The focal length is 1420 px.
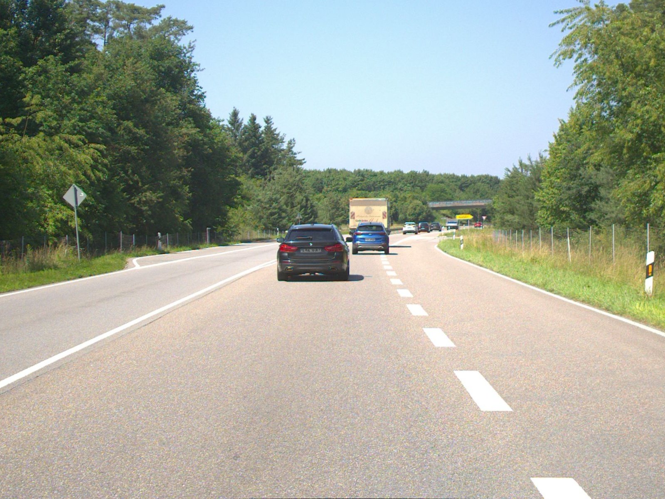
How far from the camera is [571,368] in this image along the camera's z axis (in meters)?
14.7

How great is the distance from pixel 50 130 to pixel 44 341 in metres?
52.9

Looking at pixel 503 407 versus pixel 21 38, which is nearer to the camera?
pixel 503 407

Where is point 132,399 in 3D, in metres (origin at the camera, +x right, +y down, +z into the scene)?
(-1.67, 1.25, 11.94)

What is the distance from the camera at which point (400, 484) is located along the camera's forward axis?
322 inches

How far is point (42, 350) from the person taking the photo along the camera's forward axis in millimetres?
16399

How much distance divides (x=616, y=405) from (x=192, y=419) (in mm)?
3522

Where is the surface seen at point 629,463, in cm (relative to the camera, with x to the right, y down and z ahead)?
(187, 134, 897)

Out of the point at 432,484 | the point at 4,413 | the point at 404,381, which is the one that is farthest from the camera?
the point at 404,381

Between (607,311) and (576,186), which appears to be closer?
(607,311)

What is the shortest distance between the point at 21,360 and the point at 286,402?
14.8 feet

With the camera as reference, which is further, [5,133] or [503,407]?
[5,133]

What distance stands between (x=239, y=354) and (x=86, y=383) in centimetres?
330

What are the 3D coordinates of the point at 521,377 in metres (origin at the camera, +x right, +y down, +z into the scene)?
(1.83, 1.23, 13.81)

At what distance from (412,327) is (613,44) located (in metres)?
25.6

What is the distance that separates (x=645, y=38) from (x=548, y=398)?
99.3 feet

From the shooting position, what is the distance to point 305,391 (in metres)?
12.5

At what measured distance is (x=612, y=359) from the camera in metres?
15.7

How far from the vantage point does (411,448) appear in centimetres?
958

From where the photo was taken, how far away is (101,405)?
11.6 metres

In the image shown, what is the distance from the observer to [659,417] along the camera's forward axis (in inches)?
437

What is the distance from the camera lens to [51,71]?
229 feet

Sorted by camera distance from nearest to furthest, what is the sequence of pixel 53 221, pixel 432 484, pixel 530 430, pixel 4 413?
pixel 432 484, pixel 530 430, pixel 4 413, pixel 53 221
